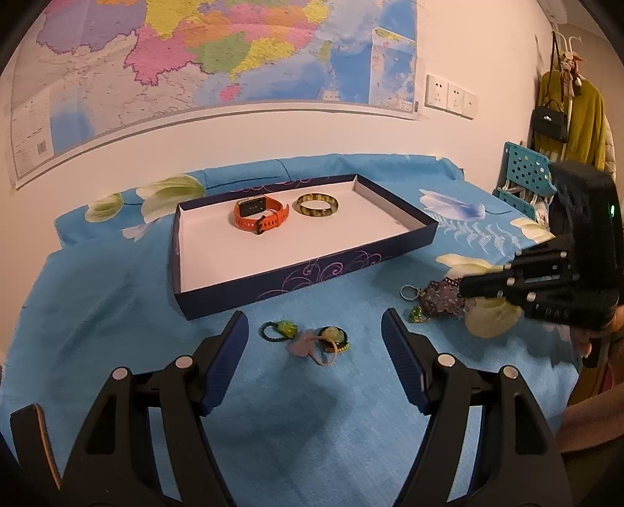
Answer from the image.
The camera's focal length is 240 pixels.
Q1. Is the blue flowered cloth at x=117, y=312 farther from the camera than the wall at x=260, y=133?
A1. No

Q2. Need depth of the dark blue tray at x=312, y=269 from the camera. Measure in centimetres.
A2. The distance from the camera to the dark blue tray at x=312, y=269 is 21 cm.

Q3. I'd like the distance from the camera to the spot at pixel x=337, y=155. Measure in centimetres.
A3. By my estimate, the spot at pixel x=337, y=155 is 46 cm from the camera.

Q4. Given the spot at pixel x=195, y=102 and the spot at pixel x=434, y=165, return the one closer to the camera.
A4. Weighing the spot at pixel x=195, y=102 against the spot at pixel x=434, y=165 for camera distance, the nearer is the spot at pixel x=195, y=102.

